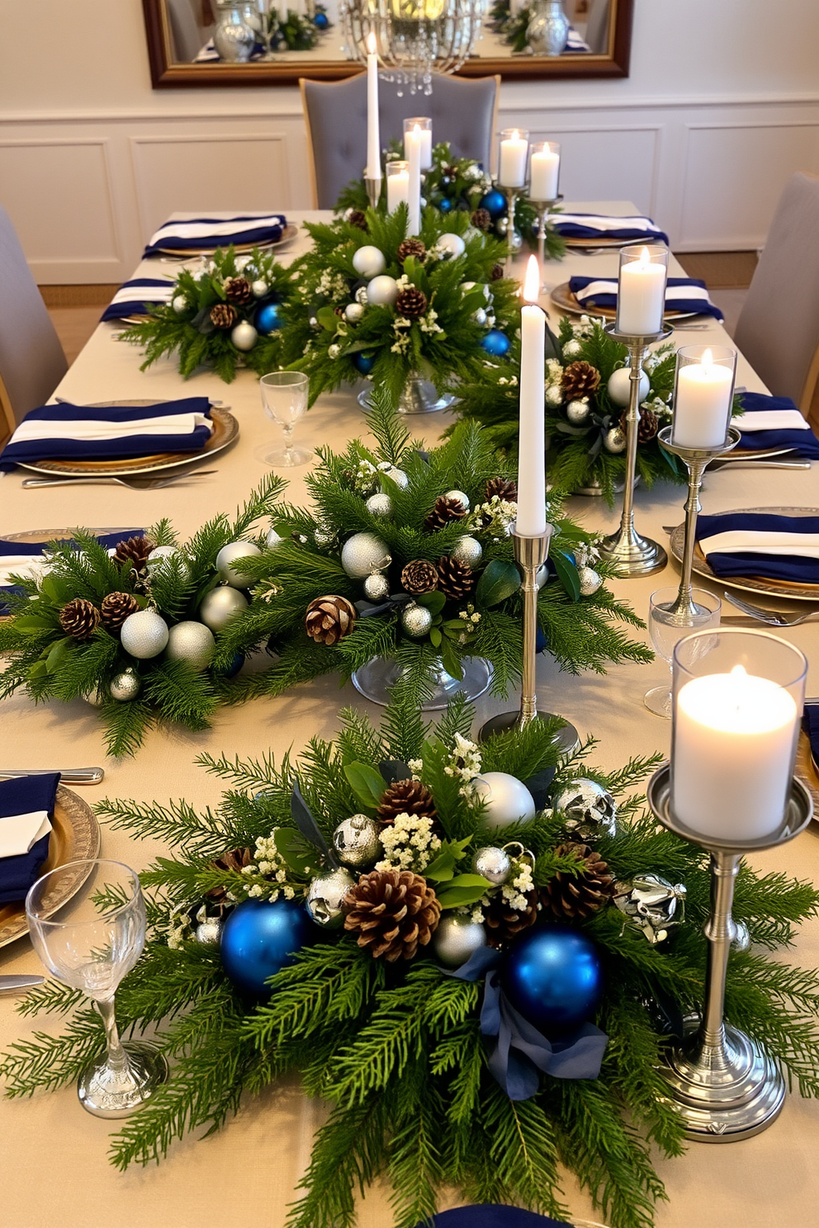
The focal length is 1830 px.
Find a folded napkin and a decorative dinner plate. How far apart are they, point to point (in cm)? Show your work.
Folded napkin: pixel (673, 295), depth ≈ 277.4 cm
Decorative dinner plate: pixel (144, 463), depth ≈ 224.9 cm
Gap in the image plane ≈ 78.7 cm
Depth gap = 277.4 - 224.9 = 52.5 cm
Distance = sqrt(gap in the image plane^2 + depth gap^2) = sqrt(78.7^2 + 52.5^2) = 94.6 cm
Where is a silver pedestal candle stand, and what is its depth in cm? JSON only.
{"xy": [627, 536], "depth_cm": 201.4}
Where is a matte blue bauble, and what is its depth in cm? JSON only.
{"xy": [553, 978], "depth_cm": 132.2}
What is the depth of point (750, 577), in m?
1.922
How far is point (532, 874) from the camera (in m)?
1.375
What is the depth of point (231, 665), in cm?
178.2
